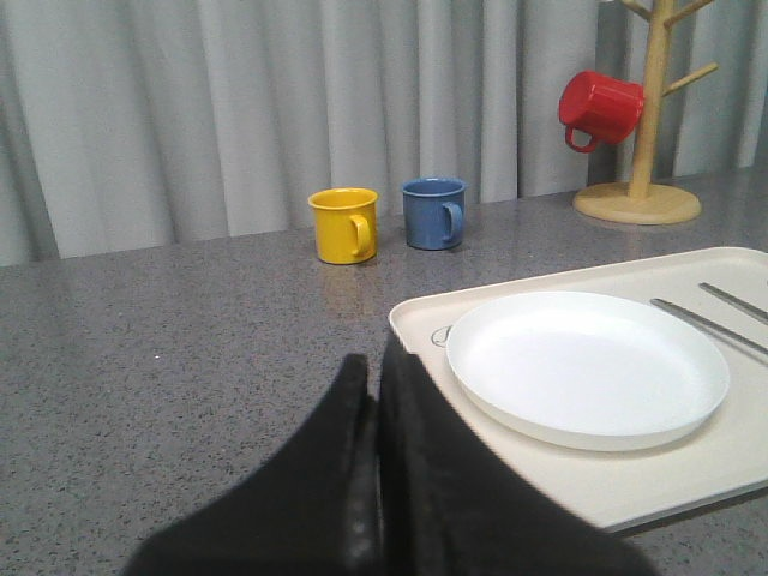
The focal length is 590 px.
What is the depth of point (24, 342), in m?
0.514
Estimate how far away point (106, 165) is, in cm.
68.5
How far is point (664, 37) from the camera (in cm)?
68.4
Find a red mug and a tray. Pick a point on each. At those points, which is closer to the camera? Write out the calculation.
Red mug: at (601, 105), depth ≈ 67.5 cm
Tray: at (619, 491), depth ≈ 31.5 cm
Depths: 31.5 < 67.5
Closer: tray
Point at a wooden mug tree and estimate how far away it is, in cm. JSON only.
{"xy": [636, 201], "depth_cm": 76.0}
